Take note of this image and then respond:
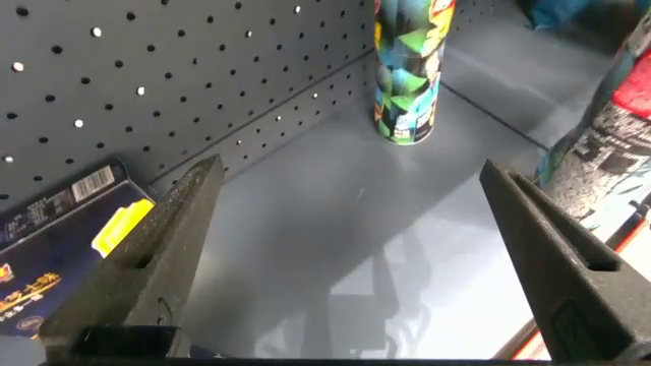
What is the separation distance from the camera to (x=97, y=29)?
214 mm

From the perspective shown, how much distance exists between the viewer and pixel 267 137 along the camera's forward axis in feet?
1.210

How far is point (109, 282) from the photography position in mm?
74

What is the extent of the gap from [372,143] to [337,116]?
2.40 inches

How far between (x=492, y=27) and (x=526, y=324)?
41.9 cm

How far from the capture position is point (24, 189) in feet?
0.808

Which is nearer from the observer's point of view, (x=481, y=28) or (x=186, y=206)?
(x=186, y=206)

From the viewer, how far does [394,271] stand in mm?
300

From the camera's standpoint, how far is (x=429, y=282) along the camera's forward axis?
0.957 feet

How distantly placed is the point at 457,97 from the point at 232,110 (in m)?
0.275

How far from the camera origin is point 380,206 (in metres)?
0.337

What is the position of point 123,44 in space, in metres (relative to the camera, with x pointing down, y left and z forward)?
(-0.097, 0.137, 0.226)

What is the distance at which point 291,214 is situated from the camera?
342mm

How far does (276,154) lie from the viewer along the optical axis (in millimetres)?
388

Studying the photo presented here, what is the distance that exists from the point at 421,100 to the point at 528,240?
248 millimetres

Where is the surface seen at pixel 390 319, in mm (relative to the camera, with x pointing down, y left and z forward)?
(110, -54, 277)

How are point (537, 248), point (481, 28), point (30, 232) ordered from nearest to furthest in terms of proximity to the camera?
point (537, 248) < point (30, 232) < point (481, 28)

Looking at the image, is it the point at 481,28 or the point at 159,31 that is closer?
the point at 159,31

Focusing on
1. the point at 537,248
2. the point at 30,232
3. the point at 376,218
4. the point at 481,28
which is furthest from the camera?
the point at 481,28

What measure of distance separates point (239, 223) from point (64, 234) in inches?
5.61

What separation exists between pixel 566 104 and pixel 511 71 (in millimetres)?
79

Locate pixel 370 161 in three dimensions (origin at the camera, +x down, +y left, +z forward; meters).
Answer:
(-0.028, -0.050, 0.369)
